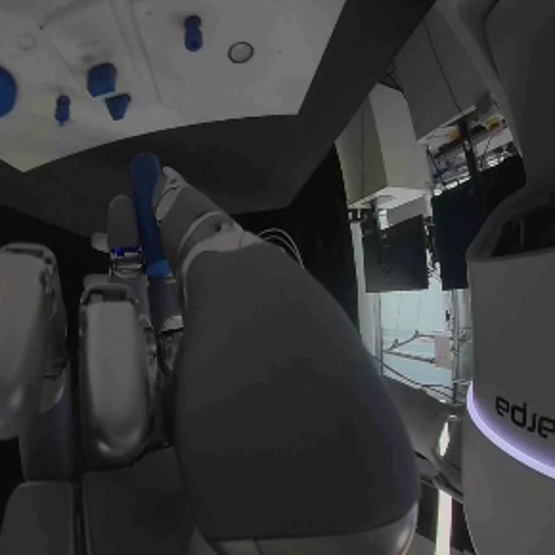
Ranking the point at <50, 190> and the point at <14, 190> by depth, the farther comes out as the point at <50, 190>.
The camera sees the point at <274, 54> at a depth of 21.0 cm.
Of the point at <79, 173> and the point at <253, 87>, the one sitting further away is the point at <79, 173>.
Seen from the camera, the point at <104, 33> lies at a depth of 12.7 cm.
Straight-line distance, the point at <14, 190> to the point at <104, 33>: 29.6 cm.
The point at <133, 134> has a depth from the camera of 26.2 cm.
